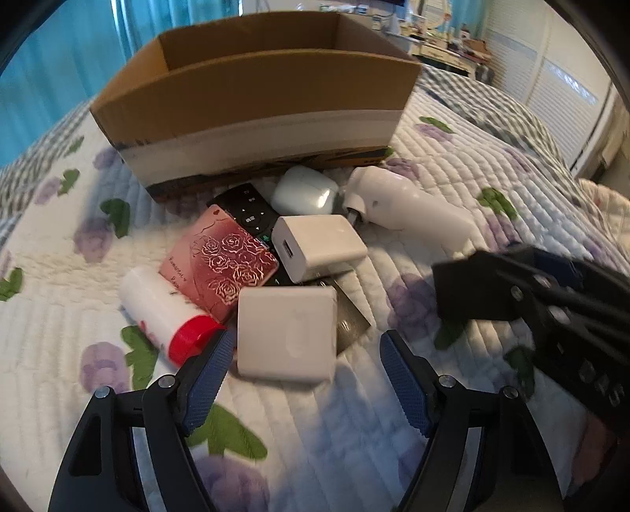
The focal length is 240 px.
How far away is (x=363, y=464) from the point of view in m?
0.099

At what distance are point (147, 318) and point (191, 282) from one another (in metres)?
0.043

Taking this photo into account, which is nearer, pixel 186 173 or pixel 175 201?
pixel 186 173

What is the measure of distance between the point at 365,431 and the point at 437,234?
14.1 centimetres

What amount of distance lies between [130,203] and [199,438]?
197mm

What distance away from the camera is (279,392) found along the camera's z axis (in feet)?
0.409

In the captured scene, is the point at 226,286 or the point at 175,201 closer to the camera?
the point at 226,286

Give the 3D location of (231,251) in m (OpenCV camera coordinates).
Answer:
(-0.048, -0.012, 0.152)

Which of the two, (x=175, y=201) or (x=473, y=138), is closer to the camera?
(x=175, y=201)

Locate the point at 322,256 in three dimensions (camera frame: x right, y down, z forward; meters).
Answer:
(0.010, -0.008, 0.140)

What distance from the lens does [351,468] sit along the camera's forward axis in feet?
0.323

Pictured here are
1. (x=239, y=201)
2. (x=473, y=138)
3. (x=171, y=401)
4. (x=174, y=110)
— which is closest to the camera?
(x=171, y=401)

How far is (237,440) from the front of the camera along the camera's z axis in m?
0.100

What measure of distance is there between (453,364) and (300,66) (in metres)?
0.207

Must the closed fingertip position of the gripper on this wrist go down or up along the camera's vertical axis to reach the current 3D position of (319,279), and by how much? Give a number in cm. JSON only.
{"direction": "up", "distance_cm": 2.9}

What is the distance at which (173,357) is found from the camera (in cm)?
10.8

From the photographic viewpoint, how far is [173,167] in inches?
5.56

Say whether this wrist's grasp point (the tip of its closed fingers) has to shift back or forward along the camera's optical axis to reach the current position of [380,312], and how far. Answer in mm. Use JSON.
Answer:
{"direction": "forward", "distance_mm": 25}

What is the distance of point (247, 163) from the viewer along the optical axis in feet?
0.532

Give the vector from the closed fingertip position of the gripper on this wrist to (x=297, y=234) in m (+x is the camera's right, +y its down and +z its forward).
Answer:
(-0.005, -0.056, 0.011)

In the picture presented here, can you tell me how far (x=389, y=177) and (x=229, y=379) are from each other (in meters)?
0.171

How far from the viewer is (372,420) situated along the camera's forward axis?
11.6 cm

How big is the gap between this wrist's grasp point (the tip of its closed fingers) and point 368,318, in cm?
4.8

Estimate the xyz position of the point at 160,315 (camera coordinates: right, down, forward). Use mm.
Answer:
(-79, 25, 114)

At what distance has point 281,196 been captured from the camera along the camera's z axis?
0.178 metres

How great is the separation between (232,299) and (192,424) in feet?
0.292

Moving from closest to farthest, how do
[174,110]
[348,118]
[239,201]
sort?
[174,110] → [348,118] → [239,201]
